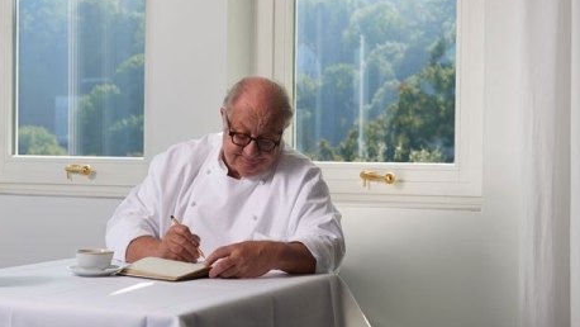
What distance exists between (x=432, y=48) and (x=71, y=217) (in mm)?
1619

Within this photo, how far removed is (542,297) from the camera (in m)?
3.02

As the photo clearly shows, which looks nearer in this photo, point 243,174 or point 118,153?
point 243,174

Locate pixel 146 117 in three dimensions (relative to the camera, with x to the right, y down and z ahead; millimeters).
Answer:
(-574, -185, 3795)

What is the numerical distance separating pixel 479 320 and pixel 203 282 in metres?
1.21

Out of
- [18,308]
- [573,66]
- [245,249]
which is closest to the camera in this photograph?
[18,308]

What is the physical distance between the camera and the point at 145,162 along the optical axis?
3846 mm

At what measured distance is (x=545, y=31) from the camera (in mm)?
3019

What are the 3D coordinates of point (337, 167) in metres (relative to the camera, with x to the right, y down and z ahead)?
(0.18, 0.02, 3.59)

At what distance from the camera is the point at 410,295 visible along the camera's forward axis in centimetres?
329

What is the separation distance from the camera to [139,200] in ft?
9.91

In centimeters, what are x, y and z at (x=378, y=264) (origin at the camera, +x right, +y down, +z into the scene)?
(31, 35, 332)

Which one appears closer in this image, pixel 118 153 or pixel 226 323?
pixel 226 323

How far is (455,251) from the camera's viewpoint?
10.6 feet

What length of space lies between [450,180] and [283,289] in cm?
126

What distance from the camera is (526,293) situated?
120 inches

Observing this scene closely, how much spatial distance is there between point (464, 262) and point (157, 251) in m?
1.11

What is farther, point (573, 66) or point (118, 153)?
point (118, 153)

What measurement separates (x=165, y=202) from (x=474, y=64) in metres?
1.21

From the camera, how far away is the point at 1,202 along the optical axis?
4.08 metres

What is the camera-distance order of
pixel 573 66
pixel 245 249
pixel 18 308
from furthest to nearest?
pixel 573 66 > pixel 245 249 > pixel 18 308

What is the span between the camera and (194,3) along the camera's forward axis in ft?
12.0

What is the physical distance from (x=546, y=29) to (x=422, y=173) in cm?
72
